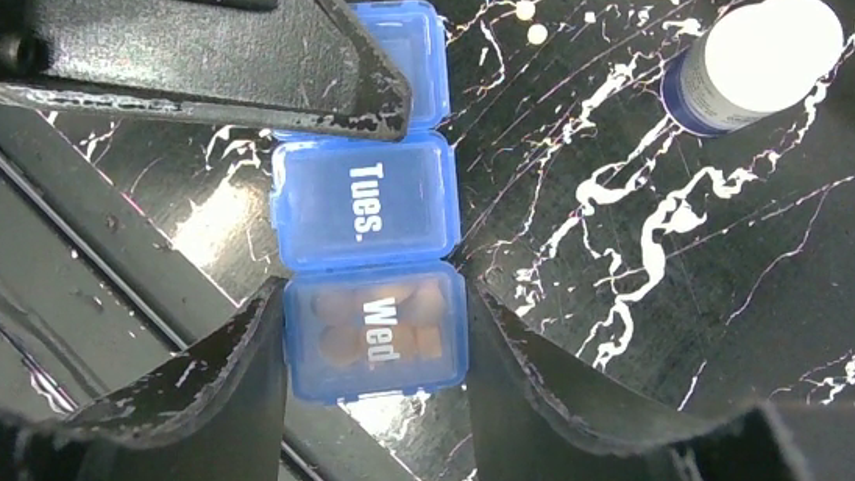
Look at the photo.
Quick check: width of the white bottle? Use cm. No need to be exact. Tell me briefly.
Side to side, the width of the white bottle is about 5 cm.

Give me the depth of the blue pill box. Use cm. No need to be exact. Tell me briefly.
The blue pill box has a depth from the camera of 13 cm.

Report the depth value at the white bottle. Use cm. No need to be exact. Tell me briefly.
The camera sees the white bottle at a depth of 26 cm.

Tell me the actual length of the white bottle. Use cm. No need to be exact. Tell me briefly.
Judging from the image, the white bottle is about 9 cm long.

